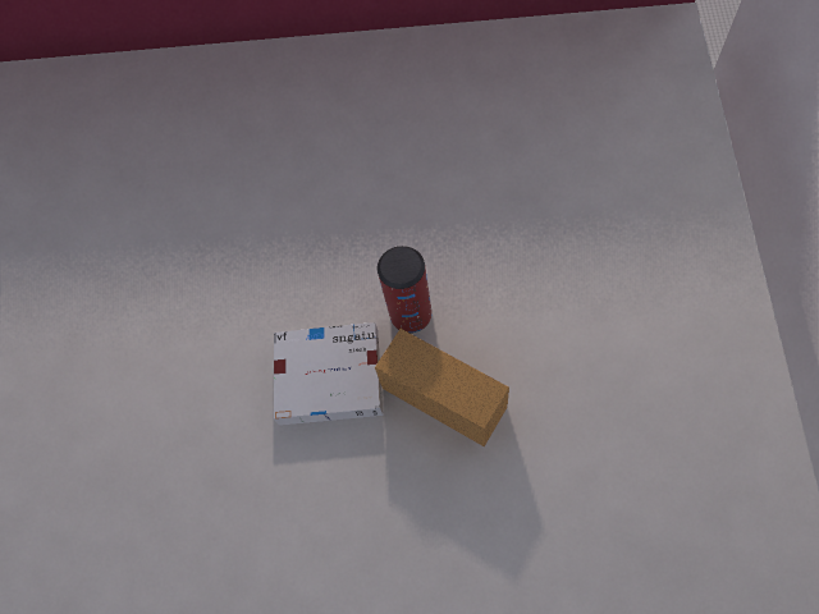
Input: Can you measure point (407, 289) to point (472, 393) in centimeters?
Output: ~13.3 centimetres
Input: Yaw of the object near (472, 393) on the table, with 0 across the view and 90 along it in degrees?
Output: ~32°
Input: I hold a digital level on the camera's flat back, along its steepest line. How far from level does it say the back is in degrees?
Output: ~25°
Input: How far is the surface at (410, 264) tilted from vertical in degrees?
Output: ~90°
